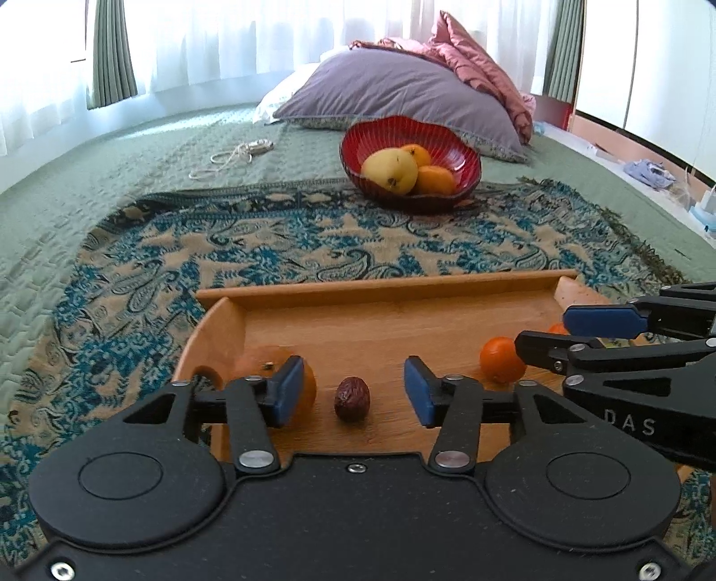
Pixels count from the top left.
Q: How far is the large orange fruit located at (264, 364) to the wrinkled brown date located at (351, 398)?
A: Looks like 5.8 centimetres.
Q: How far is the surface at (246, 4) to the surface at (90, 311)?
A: Looks like 149.1 centimetres.
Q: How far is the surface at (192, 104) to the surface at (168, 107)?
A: Looks like 13.6 centimetres.
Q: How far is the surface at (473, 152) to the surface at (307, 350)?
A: Looks like 43.5 centimetres.
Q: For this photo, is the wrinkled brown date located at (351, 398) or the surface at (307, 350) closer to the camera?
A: The closer one is the wrinkled brown date located at (351, 398).
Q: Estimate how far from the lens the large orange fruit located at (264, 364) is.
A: Approximately 17.4 centimetres.
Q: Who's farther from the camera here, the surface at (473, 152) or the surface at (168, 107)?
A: It's the surface at (168, 107).
